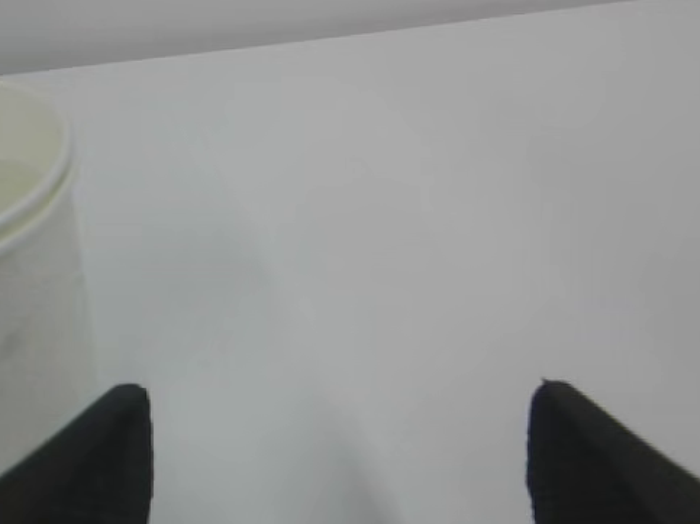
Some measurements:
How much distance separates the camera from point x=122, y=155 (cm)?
32.0
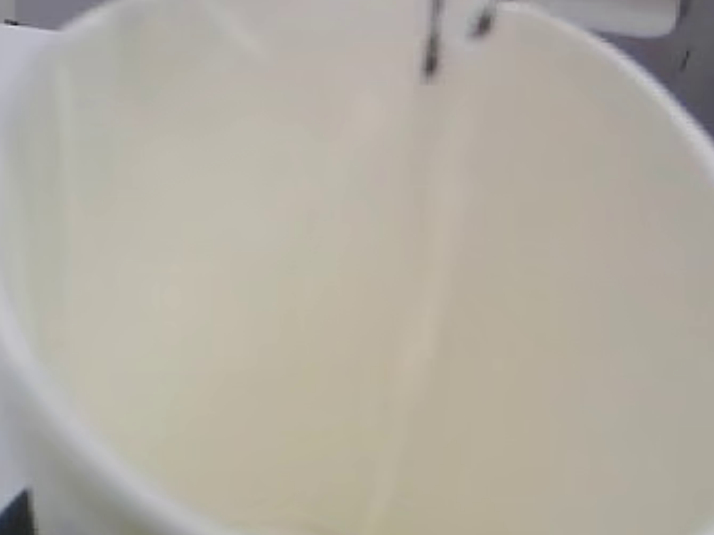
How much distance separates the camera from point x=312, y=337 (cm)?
12.8
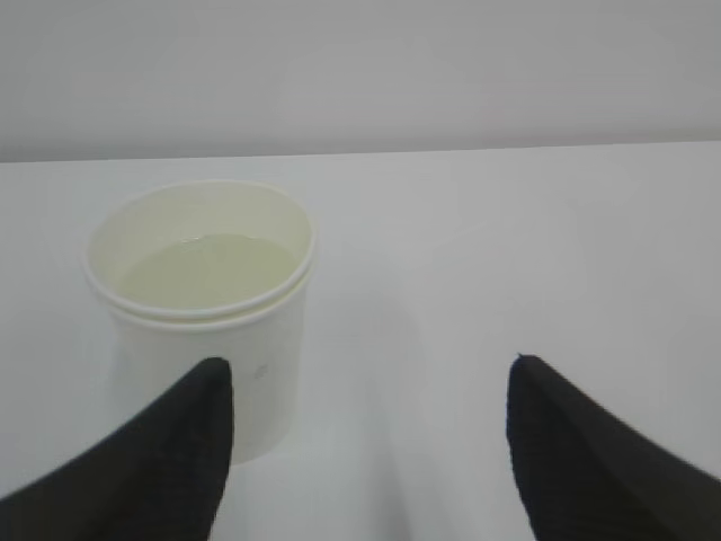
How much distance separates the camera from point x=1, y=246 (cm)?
31.6
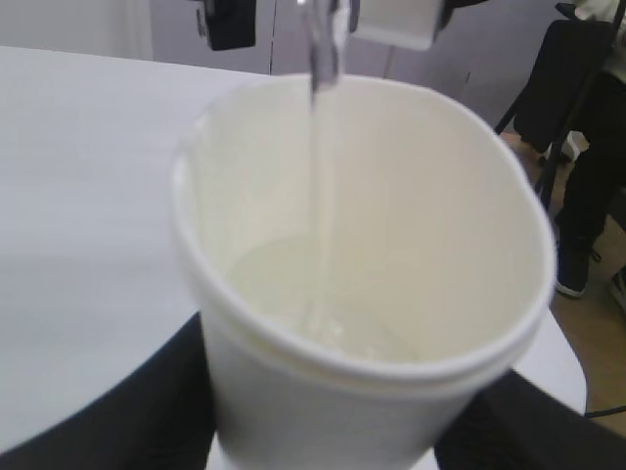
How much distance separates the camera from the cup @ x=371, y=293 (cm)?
12.9
